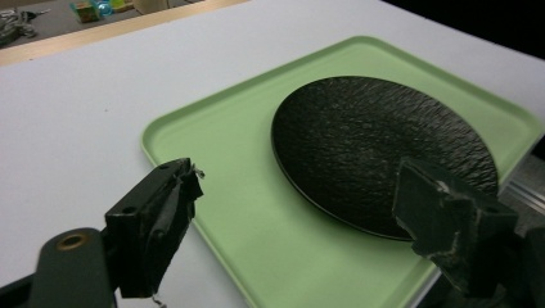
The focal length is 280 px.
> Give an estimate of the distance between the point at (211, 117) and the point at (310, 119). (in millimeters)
Approximately 111 millimeters.
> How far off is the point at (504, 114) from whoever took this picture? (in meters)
Its depth is about 0.347 meters.
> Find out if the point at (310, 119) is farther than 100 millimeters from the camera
yep
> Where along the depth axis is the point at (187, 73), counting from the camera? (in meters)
I'd estimate 0.375 meters.
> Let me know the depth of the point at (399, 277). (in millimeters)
I'd say 211 millimeters.
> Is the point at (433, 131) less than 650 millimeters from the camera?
yep
